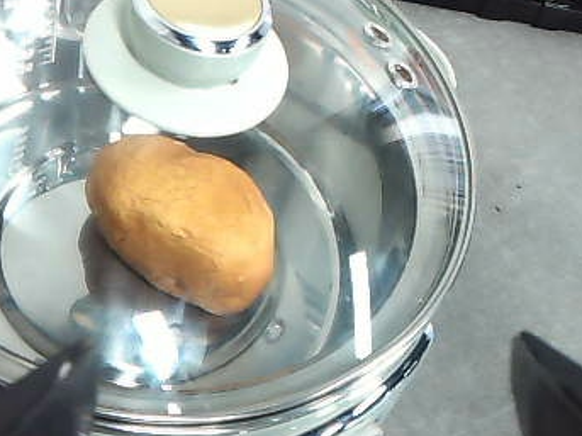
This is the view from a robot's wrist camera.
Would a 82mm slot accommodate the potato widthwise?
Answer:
yep
